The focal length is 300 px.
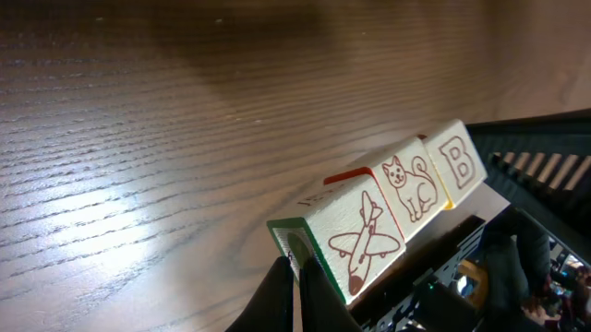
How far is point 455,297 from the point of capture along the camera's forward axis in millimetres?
375

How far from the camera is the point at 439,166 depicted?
0.355ft

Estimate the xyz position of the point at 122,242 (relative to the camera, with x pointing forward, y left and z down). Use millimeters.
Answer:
(156, 92, 39)

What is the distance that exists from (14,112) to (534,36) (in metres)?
0.55

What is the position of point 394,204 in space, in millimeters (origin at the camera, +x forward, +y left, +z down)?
(92, -30, 12)

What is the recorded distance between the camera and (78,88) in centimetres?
12.1

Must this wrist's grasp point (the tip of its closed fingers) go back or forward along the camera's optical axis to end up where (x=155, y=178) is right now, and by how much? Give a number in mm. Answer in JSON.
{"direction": "forward", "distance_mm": 59}

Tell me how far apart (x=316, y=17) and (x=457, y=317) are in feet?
1.23

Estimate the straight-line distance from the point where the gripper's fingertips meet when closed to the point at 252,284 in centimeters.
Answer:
15.1

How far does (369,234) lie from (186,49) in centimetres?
11.9

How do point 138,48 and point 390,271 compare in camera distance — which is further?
point 390,271

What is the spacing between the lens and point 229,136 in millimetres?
172

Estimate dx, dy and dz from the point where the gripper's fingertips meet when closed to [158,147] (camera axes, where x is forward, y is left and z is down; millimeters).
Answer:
(54, 69, -44)

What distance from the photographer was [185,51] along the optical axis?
0.464 feet

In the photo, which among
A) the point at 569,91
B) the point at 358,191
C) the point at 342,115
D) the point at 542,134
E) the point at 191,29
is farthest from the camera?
the point at 569,91

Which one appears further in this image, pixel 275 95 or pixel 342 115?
pixel 342 115

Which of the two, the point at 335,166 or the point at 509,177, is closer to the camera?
the point at 509,177

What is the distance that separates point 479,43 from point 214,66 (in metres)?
0.30

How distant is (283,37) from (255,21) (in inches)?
0.77

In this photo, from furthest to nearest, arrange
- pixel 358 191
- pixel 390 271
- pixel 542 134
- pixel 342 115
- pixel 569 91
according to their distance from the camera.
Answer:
pixel 569 91
pixel 390 271
pixel 342 115
pixel 542 134
pixel 358 191

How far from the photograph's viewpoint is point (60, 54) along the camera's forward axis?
0.374 ft

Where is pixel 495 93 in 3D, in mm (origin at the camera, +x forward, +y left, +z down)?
(395, -263, -97)

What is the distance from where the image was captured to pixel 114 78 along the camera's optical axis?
0.13m

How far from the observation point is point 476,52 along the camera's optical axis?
1.057 ft

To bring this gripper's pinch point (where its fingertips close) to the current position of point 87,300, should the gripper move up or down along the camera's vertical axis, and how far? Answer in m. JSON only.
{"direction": "down", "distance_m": 0.036}

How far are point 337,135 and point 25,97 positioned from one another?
0.584 feet

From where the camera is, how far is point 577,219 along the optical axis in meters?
0.12
